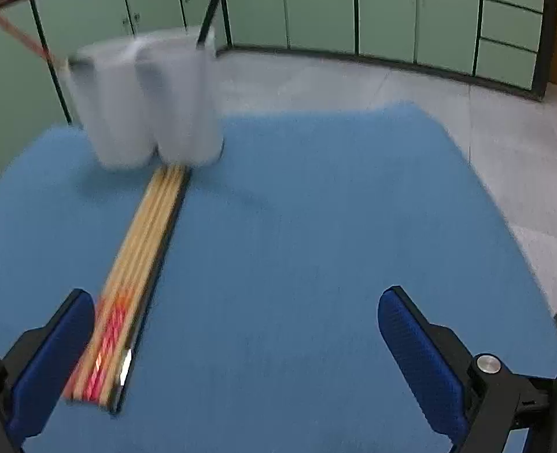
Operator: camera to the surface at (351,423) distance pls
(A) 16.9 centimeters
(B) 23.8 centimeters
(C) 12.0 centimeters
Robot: (A) 16.9 centimeters
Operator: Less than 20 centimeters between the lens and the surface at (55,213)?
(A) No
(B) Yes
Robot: (A) No
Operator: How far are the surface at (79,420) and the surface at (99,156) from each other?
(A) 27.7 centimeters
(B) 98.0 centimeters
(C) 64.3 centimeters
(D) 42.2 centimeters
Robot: (A) 27.7 centimeters
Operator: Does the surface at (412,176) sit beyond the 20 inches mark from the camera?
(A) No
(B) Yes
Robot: (A) No
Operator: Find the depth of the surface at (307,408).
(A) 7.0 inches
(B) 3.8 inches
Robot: (A) 7.0 inches
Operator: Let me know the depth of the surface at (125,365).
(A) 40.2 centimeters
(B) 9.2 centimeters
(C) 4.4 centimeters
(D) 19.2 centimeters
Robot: (D) 19.2 centimeters
